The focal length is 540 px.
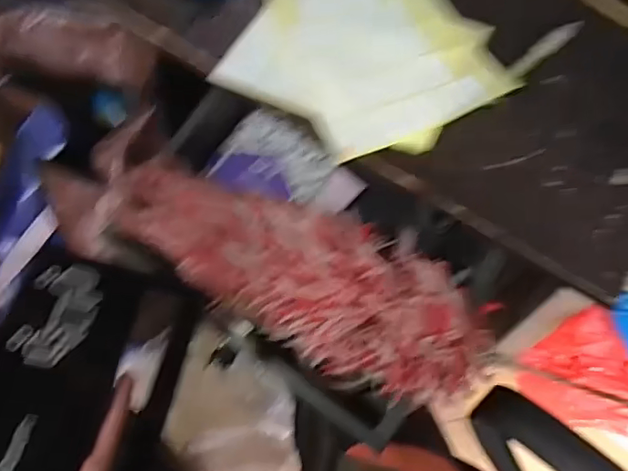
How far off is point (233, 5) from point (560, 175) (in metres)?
0.35

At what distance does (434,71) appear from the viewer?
513 millimetres

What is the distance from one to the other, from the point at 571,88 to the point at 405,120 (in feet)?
0.49

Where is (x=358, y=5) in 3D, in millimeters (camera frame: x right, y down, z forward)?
(43, -227, 537)

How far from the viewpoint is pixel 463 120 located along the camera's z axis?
0.48 metres

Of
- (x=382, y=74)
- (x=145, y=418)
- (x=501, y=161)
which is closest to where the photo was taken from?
(x=145, y=418)

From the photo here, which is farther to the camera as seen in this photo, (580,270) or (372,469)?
(372,469)

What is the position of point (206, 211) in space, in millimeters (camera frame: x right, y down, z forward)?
(-100, -23, 498)

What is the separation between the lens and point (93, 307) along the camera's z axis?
377 millimetres

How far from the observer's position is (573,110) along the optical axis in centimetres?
48.1

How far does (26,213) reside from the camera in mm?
1003

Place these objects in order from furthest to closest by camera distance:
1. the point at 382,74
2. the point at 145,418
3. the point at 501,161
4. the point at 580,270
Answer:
the point at 382,74 → the point at 501,161 → the point at 580,270 → the point at 145,418

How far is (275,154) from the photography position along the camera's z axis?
594 millimetres

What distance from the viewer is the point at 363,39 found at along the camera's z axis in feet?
1.74

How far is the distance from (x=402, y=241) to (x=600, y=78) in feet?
0.75

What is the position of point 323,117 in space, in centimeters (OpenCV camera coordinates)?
(0.8, -10.4, 47.5)

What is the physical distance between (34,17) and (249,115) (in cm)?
53.0

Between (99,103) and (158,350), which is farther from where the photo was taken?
(99,103)

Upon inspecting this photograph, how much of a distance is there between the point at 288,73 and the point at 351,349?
0.865ft

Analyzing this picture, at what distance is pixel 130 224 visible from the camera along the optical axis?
514 mm

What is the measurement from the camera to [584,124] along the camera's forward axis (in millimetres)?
473

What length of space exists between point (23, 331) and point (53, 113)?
714mm

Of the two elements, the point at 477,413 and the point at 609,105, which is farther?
the point at 477,413
